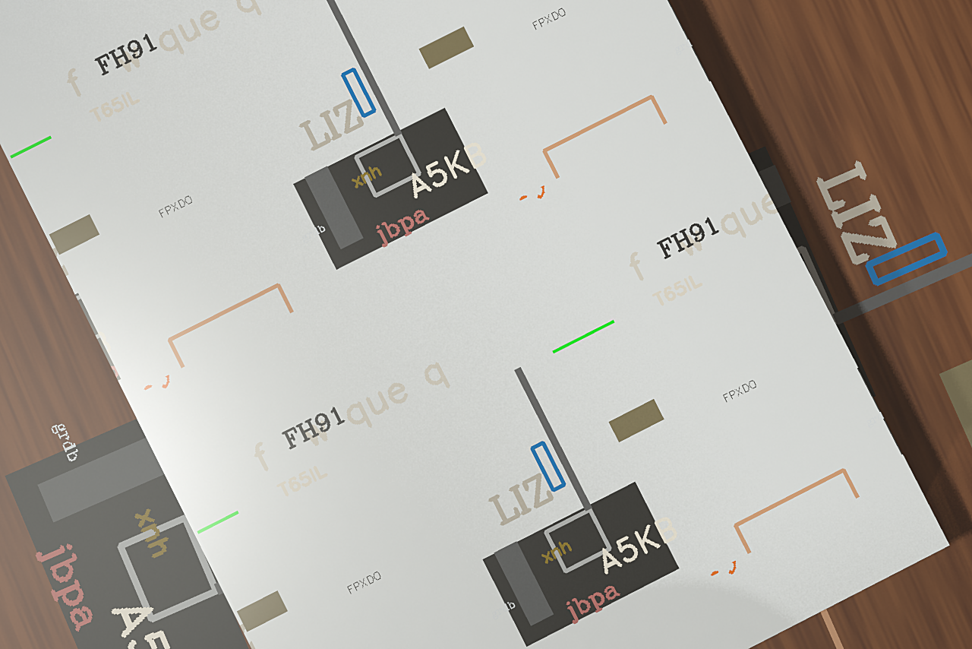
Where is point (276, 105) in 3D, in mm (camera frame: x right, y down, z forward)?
(-51, -53, 435)

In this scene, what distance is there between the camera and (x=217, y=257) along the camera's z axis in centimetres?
43.3

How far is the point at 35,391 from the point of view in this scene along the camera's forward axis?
464 millimetres

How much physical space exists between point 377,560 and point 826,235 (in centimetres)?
14.5

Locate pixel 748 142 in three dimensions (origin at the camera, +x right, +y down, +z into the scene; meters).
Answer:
(0.069, -0.048, 0.468)

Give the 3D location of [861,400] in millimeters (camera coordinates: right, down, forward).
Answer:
(91, 18, 432)

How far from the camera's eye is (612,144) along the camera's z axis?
0.435 m

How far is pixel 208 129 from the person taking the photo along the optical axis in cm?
43.4

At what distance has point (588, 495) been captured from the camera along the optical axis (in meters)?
0.431

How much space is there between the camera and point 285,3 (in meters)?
0.436

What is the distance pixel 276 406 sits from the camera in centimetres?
43.2

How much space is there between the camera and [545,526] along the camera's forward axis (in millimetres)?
431

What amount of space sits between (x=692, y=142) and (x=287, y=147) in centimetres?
9.9

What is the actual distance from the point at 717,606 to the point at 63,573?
0.168 meters

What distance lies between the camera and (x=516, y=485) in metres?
0.431

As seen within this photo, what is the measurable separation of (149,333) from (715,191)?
0.464 ft

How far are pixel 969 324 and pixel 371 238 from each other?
0.159m
